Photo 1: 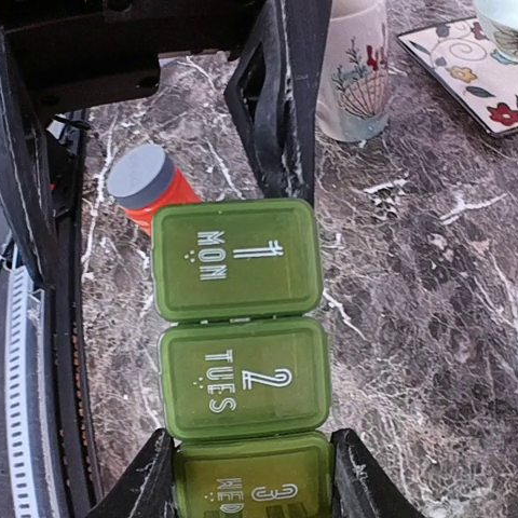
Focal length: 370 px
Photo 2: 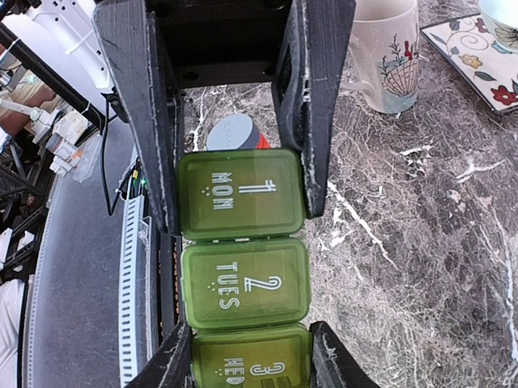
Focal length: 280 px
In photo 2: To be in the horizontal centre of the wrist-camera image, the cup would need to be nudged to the left.
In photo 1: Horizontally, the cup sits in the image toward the right.
